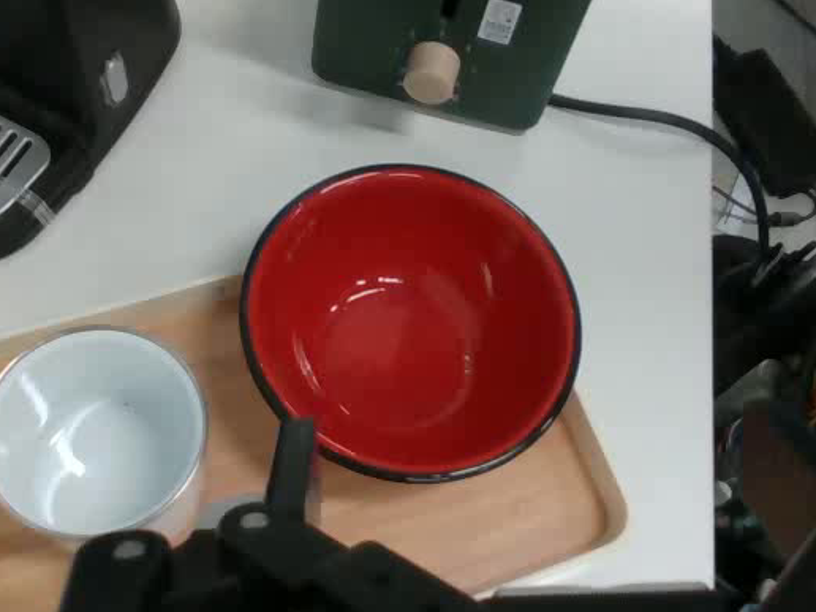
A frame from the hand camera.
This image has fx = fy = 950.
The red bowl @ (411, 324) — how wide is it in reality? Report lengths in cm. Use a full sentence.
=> The true width of the red bowl @ (411, 324) is 15.5 centimeters.
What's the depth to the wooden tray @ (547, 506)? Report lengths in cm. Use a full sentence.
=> The wooden tray @ (547, 506) is at a depth of 47.7 centimeters.
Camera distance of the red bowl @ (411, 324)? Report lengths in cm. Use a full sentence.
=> From the viewpoint of this photo, the red bowl @ (411, 324) is 49.1 centimeters away.
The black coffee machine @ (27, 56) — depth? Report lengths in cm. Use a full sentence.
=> Relative to the camera, the black coffee machine @ (27, 56) sits at a depth of 46.4 centimeters.
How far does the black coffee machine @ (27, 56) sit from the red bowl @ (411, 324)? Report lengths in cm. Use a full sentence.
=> The distance of the red bowl @ (411, 324) from the black coffee machine @ (27, 56) is about 22.8 centimeters.
